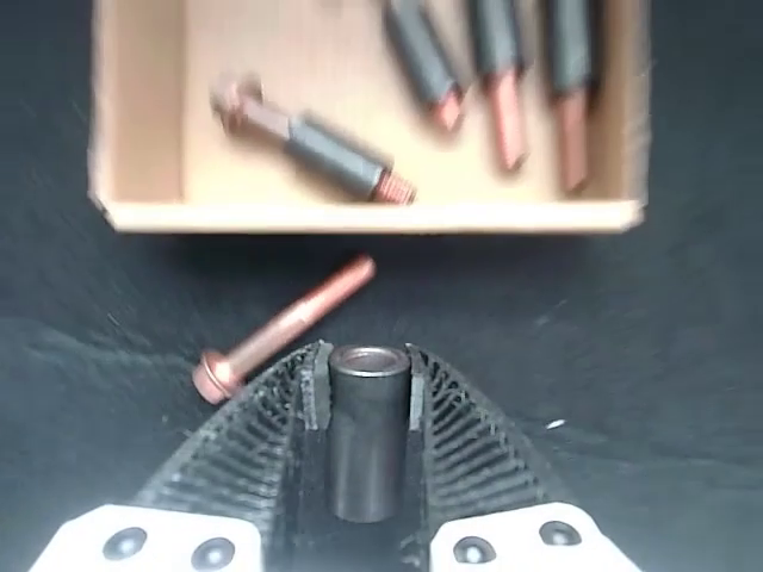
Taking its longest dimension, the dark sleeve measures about 4 cm.
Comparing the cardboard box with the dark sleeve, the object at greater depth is the cardboard box.
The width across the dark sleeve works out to 2 cm.
